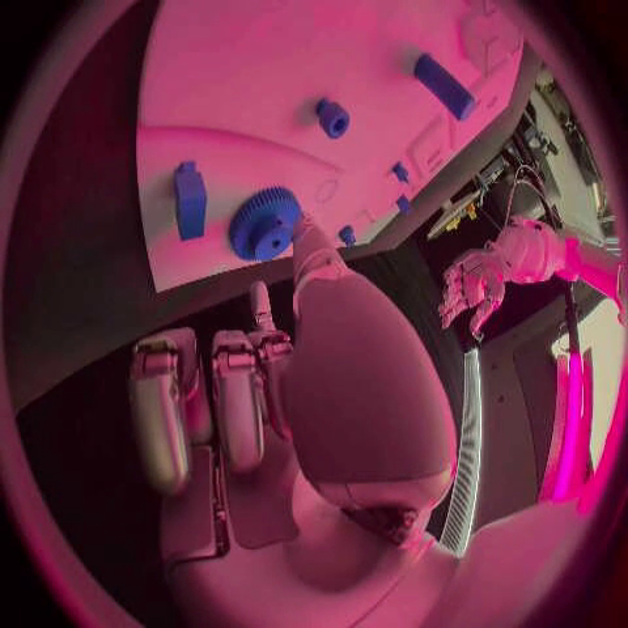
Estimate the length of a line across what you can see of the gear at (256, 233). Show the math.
Physical size ~ 5.9 cm
Opposite edges: (236, 254), (294, 196)
Size in pixels = sqrt((294 - 236)**2 + (254 - 196)**2) = 82 px
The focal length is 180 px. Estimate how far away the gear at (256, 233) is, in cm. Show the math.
Depth = focal length * physical size / size in pixels = 180 * 5.9 / 82 = 13.0 cm
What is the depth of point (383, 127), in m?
0.105
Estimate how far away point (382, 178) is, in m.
0.179
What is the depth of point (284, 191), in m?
0.119
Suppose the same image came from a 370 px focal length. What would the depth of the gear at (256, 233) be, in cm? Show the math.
Depth = focal length * physical size / size in pixels = 370 * 5.9 / 82 = 26.6 cm
